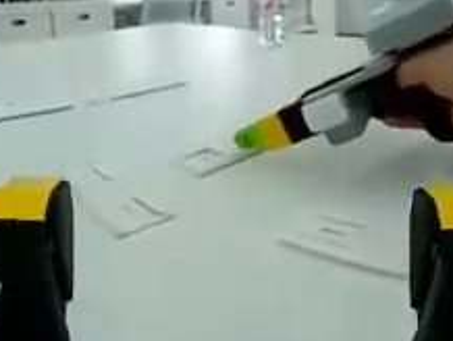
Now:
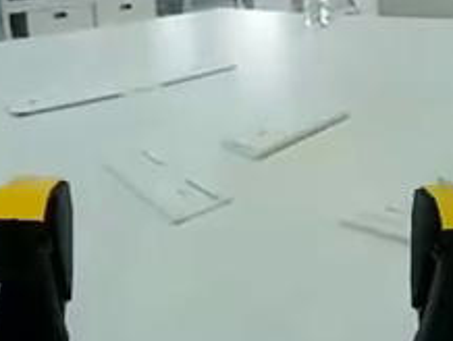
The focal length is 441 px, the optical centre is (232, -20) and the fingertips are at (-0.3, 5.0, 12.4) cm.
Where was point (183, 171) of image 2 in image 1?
[129, 187]
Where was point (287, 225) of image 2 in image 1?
[227, 242]
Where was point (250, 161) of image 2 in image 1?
[194, 178]
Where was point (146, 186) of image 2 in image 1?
[94, 200]
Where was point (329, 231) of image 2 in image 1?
[269, 251]
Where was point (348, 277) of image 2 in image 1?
[297, 295]
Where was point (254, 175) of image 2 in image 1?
[197, 193]
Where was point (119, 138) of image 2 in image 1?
[70, 151]
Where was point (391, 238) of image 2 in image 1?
[329, 258]
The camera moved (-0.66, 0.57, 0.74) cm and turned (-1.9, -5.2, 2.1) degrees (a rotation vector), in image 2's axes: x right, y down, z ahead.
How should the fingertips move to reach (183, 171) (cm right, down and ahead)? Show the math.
Same point in image 1: (129, 187)
Lens distortion: too large to triangulate
Depth by eye ~ 27.6 cm
Right of the camera ~ -3.3 cm
Down from the camera ~ 12.9 cm
From the fingertips = (right, down, depth) - fingertips = (-3.3, 12.9, 27.6) - (-0.3, 5.0, 12.4) = (-3.0, 7.9, 15.2) cm
Between the fingers? no
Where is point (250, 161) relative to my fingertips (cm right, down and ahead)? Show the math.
Same point in image 1: (194, 178)
Lens distortion: too large to triangulate
Depth by eye ~ 28.7 cm
Right of the camera ~ 1.2 cm
Down from the camera ~ 12.5 cm
From the fingertips = (right, down, depth) - fingertips = (1.2, 12.5, 28.7) - (-0.3, 5.0, 12.4) = (1.5, 7.5, 16.3) cm
Between the fingers? no
